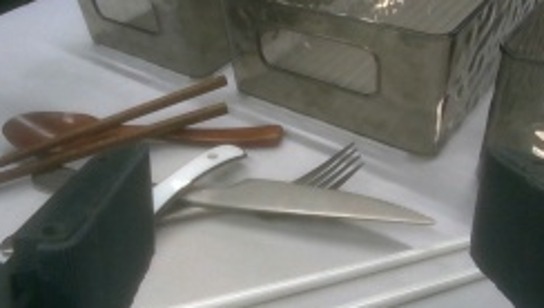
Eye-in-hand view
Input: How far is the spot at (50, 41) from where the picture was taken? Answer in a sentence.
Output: From where the picture was taken, the spot at (50, 41) is about 0.451 m away.
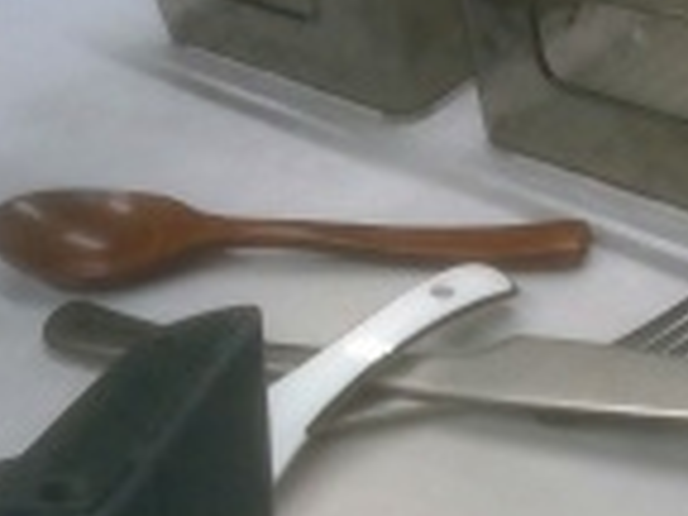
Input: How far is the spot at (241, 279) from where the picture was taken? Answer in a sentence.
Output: From where the picture was taken, the spot at (241, 279) is about 0.312 m away.
